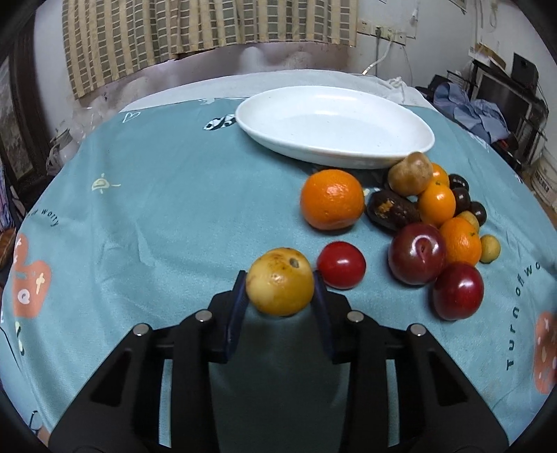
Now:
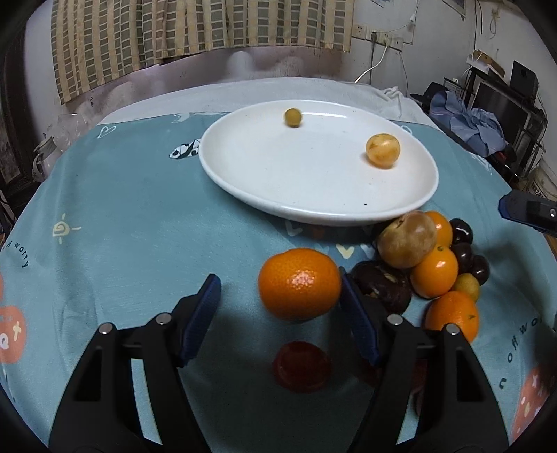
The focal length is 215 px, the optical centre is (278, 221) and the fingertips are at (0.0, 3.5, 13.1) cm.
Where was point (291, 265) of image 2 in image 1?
[327, 180]
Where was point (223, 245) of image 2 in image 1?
[261, 185]
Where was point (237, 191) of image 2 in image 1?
[276, 140]
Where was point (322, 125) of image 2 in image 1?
[335, 106]
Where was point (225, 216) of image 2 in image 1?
[261, 165]
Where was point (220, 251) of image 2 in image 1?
[259, 189]
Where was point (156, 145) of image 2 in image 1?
[187, 121]
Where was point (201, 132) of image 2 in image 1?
[229, 110]
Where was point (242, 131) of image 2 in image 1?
[268, 109]
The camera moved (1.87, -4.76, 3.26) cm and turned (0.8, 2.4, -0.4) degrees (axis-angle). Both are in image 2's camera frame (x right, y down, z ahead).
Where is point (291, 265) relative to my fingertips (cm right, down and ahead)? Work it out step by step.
In image 1: (327, 180)
Lens distortion: small
With the camera's turn undone = (327, 180) rotated by (-0.8, -2.4, 0.4) degrees = (318, 184)
Parallax in y = 184 - 265 = -81 px
Pixels from centre = 184 - 221 = -37 px
Depth = (focal length * move down - pixels from centre * move ahead) / parallax = (215 * (-4.76) - (-37) * 3.26) / (-81) = (-1023.4 - (-120.62)) / (-81) = -902.78 / (-81) = 11.1 cm
Right of the camera = (x - centre x) * depth / focal length = (291 - 278) * 11.1 / 215 = 0.7 cm
Down from the camera = (y - centre y) * depth / focal length = (265 - 221) * 11.1 / 215 = 2.3 cm
From the fingertips = (right, down, depth) - fingertips = (0.7, 2.3, 11.1) - (0.0, 3.5, 13.1) = (0.7, -1.2, -2.0) cm
Between the fingers? maybe
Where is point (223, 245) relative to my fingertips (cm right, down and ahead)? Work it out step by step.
In image 1: (261, 185)
Lens distortion: small
With the camera's turn undone = (261, 185) rotated by (-0.8, -2.4, 0.4) degrees = (252, 188)
Parallax in y = 188 - 245 = -57 px
Pixels from centre = 188 - 221 = -33 px
Depth = (focal length * move down - pixels from centre * move ahead) / parallax = (215 * (-4.76) - (-33) * 3.26) / (-57) = (-1023.4 - (-107.58)) / (-57) = -915.82 / (-57) = 16.1 cm
Right of the camera = (x - centre x) * depth / focal length = (223 - 278) * 16.1 / 215 = -4.1 cm
Down from the camera = (y - centre y) * depth / focal length = (245 - 221) * 16.1 / 215 = 1.8 cm
From the fingertips = (right, down, depth) - fingertips = (-4.1, 1.8, 16.1) - (0.0, 3.5, 13.1) = (-4.1, -1.7, 3.0) cm
Between the fingers? no
